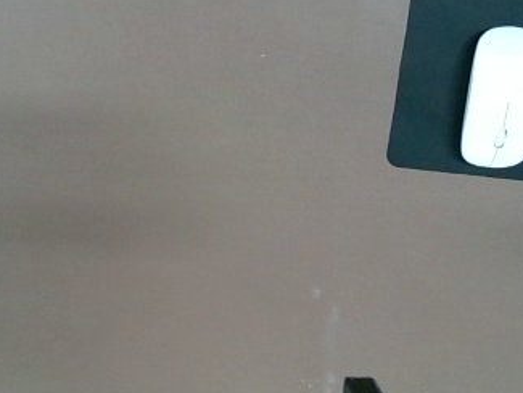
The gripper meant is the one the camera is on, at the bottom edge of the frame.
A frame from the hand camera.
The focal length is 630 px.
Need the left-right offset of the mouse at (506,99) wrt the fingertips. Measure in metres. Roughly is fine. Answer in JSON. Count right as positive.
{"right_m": 0.24}

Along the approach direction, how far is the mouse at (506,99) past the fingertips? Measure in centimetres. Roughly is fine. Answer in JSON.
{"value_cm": 32}

